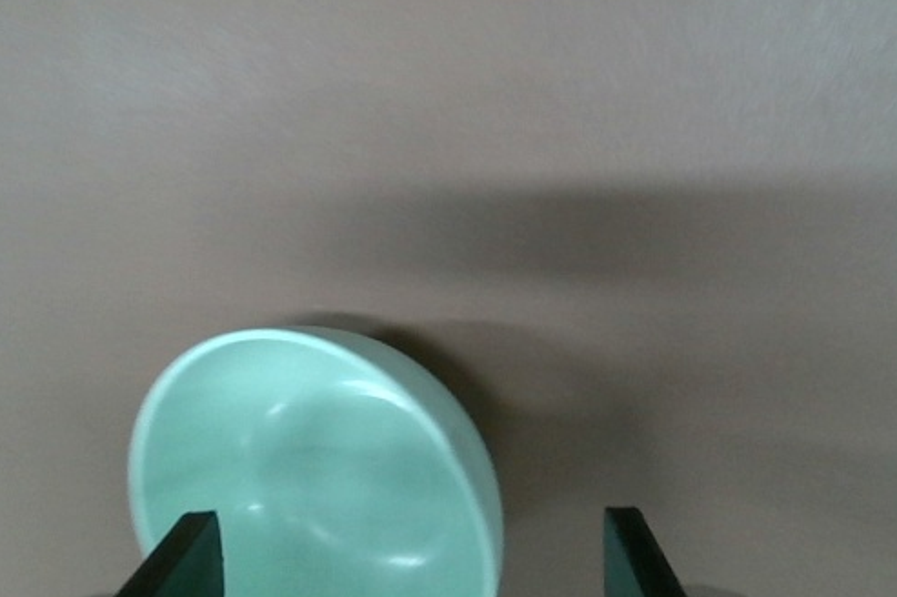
Along the tool axis, the green bowl at (342, 472) sits beyond the tool tip by 10.0 centimetres.
The left/right displacement of the green bowl at (342, 472) relative to the tool tip is 3.2 centimetres to the left.
